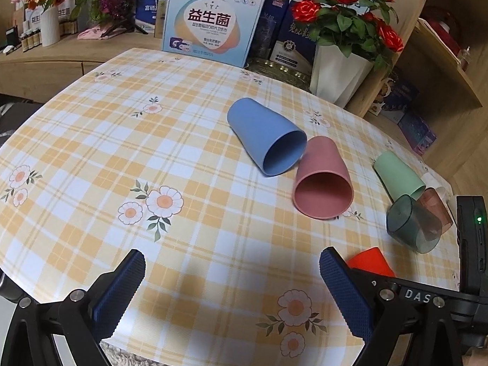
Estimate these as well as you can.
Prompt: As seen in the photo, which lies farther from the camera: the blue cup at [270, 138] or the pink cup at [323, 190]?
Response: The pink cup is further.

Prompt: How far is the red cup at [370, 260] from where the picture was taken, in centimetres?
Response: Its depth is about 18.3 centimetres.

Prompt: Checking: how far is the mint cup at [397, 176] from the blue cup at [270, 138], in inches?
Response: The distance is about 10.4 inches.

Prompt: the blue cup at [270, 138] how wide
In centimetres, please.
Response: Somewhere near 6.1 centimetres.

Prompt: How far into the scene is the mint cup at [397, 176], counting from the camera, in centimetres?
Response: The depth is 30.1 centimetres.

